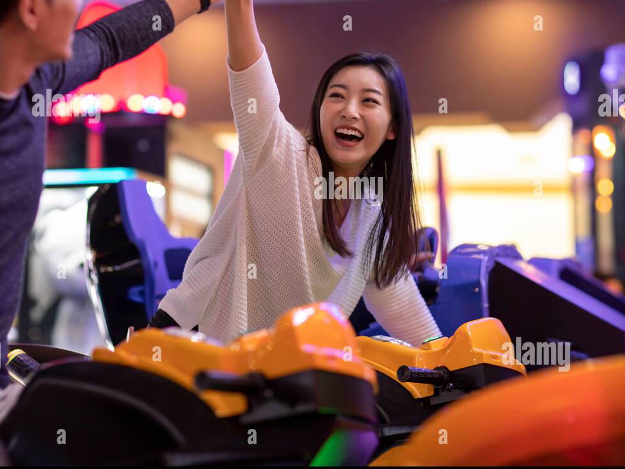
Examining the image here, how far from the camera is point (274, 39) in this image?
5525 mm

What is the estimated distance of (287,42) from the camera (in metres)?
5.51

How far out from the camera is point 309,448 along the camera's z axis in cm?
84

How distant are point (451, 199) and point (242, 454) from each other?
5627 millimetres

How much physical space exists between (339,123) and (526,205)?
496 centimetres

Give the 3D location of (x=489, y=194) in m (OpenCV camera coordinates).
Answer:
(1.24, -0.28, 6.33)

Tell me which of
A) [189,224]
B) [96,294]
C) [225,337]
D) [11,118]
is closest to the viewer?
[11,118]

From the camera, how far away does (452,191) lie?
6306mm

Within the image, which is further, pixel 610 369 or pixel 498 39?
pixel 498 39

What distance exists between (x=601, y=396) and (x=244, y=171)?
0.82 m

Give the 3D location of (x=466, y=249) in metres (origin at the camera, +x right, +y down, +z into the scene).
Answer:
(0.33, 0.03, 1.97)

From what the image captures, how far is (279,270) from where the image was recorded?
140 cm

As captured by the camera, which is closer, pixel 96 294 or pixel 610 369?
pixel 610 369

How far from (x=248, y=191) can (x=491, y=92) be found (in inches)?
165

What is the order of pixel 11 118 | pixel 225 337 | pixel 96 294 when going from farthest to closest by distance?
pixel 96 294, pixel 225 337, pixel 11 118

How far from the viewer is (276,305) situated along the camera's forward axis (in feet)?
4.61

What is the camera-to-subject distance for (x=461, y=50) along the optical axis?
543 cm

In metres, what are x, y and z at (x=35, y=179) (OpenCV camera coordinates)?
(-0.29, -0.06, 0.98)

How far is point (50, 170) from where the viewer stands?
4.34 m

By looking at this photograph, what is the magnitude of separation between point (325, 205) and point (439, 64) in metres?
4.15

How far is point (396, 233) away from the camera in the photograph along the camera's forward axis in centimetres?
147

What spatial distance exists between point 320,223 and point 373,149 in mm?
179
